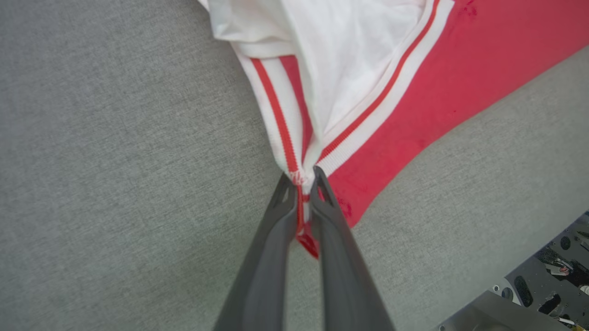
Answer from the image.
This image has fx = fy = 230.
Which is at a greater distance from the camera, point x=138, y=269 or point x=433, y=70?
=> point x=433, y=70
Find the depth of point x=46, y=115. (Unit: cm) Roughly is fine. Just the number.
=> 12
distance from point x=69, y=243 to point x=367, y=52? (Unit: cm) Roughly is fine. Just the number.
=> 20
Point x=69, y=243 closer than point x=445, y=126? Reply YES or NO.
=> YES
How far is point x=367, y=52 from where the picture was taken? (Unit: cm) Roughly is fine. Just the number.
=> 13
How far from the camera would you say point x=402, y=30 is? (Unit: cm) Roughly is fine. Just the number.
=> 13
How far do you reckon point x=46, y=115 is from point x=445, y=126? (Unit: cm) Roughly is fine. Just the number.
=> 24
